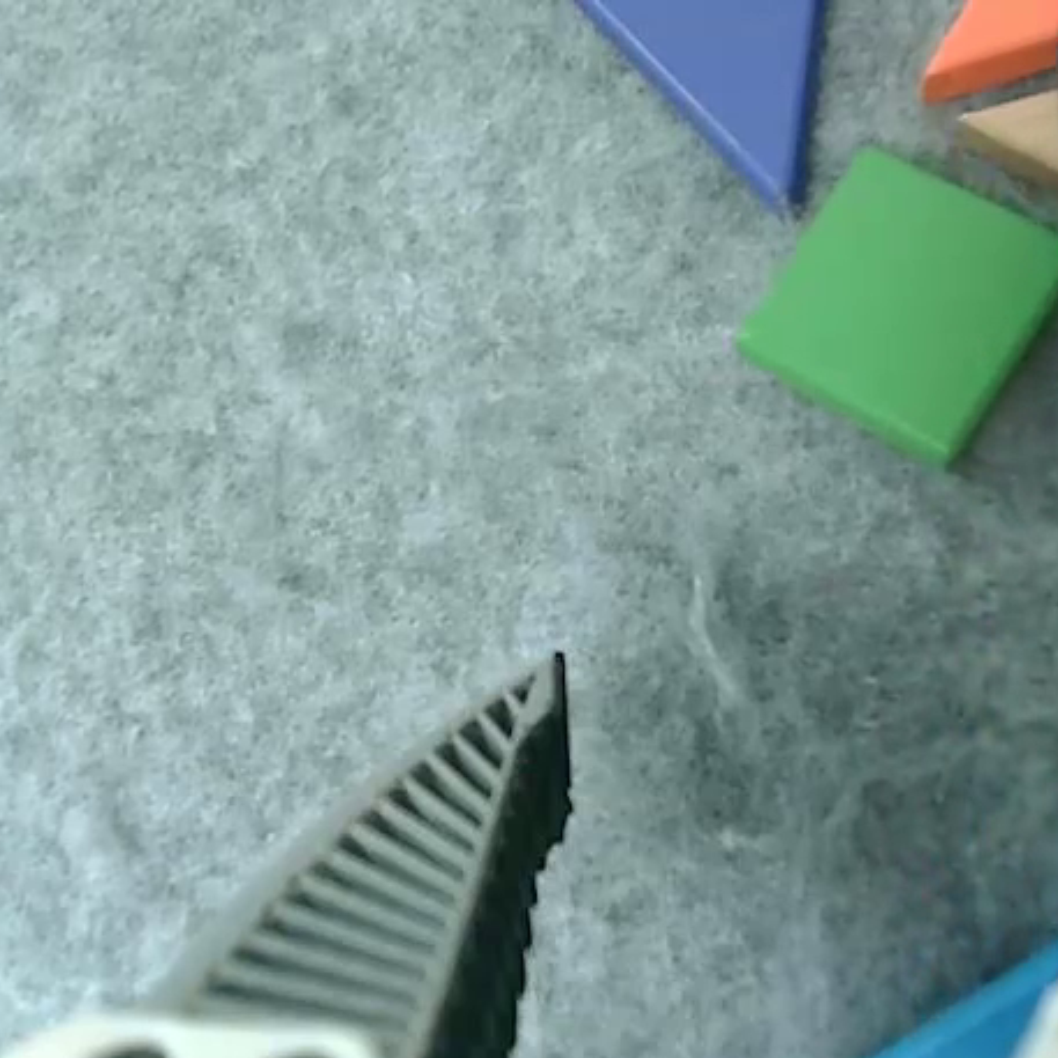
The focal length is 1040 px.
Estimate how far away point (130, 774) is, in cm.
17.2
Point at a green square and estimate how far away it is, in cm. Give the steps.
Position in the image: (910, 299)
Endpoints: (838, 411), (976, 194)
Span in pixels = √((976 - 838)² + (411 - 194)²) = 257 px
True span ≈ 3.5 cm
Depth = focal length · true span / span in pixels = 1040 · 3.5 / 257 = 14.2 cm
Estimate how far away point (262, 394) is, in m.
0.179
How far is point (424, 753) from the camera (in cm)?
10.8
